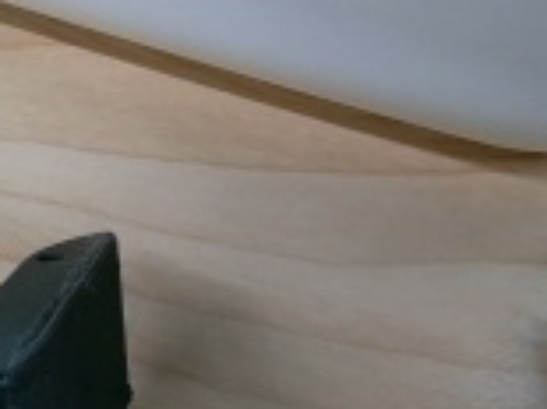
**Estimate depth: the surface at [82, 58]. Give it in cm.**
14.3 centimetres

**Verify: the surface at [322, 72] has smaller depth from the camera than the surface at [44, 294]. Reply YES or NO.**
NO

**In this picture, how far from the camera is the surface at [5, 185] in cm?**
13.0 centimetres

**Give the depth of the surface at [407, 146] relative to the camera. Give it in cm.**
12.7 centimetres

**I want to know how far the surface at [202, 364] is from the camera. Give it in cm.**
11.0 centimetres

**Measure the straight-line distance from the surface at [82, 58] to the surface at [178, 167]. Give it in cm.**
3.1 centimetres

